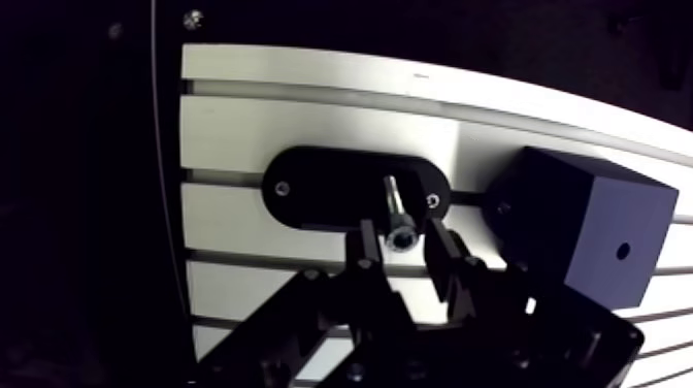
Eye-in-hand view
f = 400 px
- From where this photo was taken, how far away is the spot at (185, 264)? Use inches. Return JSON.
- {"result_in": 9.2}
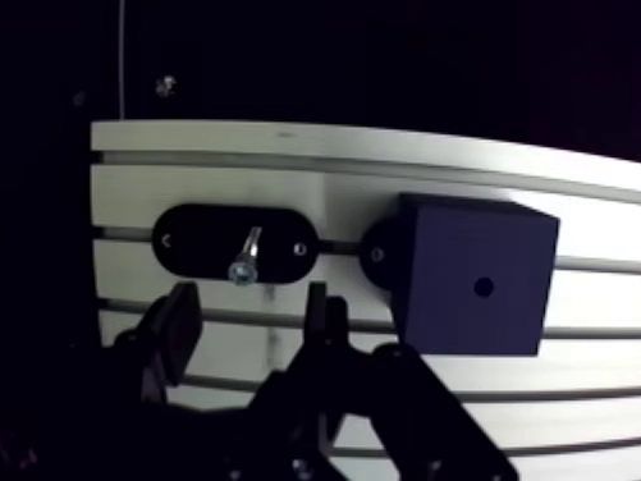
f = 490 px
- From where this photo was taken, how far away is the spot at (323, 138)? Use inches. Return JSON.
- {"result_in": 11.4}
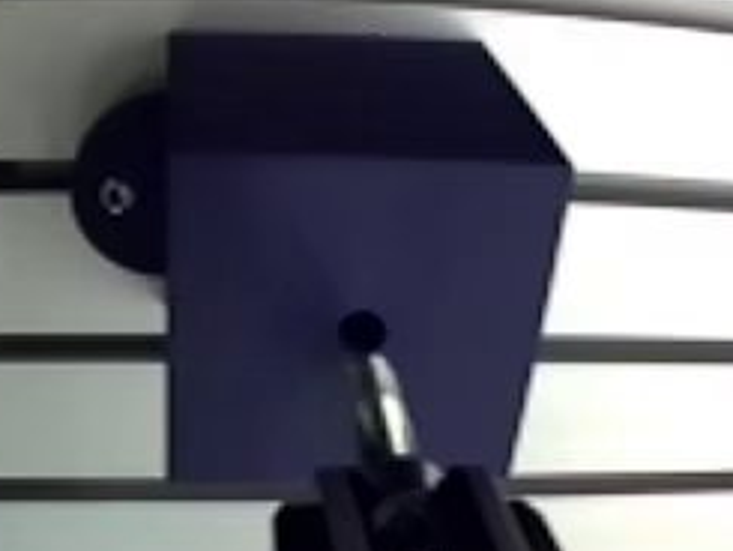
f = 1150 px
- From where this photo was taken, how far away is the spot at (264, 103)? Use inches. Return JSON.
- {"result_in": 8.8}
